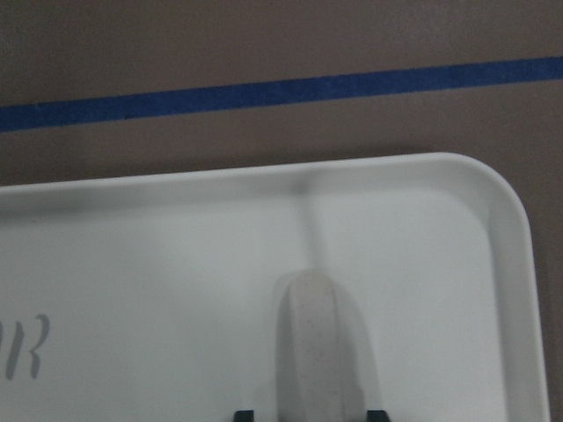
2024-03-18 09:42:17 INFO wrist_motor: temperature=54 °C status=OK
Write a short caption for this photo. Pale rounded object in white tray
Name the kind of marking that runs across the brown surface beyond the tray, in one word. Stripe
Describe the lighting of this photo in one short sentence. The lighting is dim, leaving the scene rather dark.
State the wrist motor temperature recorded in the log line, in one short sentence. The wrist motor temperature was 54 °C.
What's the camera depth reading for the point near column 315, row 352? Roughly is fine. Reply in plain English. Roughly 16 cm from the viewpoint.
